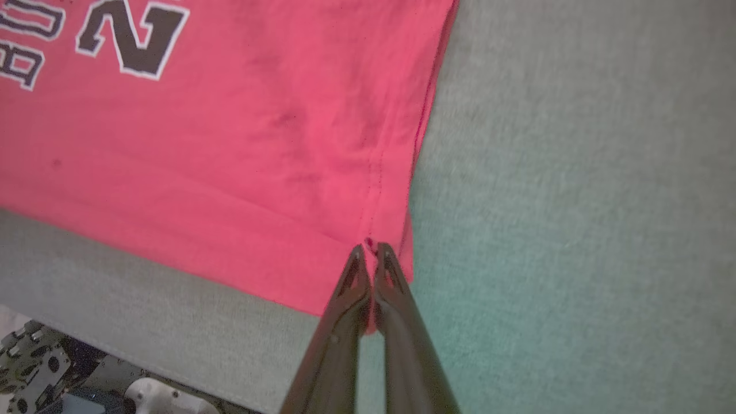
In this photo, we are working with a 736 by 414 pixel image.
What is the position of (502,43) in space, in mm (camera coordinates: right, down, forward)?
(65, -91, 136)

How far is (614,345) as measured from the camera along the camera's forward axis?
12.6cm

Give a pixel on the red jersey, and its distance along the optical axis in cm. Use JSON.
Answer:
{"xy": [230, 144], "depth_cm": 14.8}

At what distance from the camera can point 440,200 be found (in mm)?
137

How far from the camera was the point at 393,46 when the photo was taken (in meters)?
0.136

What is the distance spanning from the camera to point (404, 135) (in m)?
0.133

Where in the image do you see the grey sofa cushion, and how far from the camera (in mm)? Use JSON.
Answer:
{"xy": [574, 172], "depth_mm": 129}

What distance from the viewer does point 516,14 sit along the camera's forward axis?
136 millimetres

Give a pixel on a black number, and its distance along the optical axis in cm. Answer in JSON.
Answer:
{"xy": [131, 35], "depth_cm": 15.6}

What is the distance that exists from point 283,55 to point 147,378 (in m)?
0.210

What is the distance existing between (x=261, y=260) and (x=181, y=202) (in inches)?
2.19

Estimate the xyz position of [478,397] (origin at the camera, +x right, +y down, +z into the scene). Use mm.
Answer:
(54, 82, 137)

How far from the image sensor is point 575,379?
129 millimetres

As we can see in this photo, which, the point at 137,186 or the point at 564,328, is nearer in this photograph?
the point at 564,328

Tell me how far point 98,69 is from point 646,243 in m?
0.306

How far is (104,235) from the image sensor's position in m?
0.162

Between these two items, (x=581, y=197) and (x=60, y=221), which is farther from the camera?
(x=60, y=221)

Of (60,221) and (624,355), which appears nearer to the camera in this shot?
(624,355)

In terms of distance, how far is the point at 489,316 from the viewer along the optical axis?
135mm

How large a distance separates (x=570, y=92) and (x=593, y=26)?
0.120 ft
